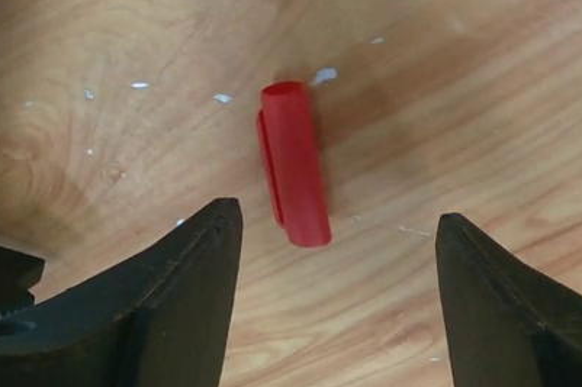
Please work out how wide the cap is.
Around 14 millimetres
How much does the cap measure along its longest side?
Around 44 millimetres
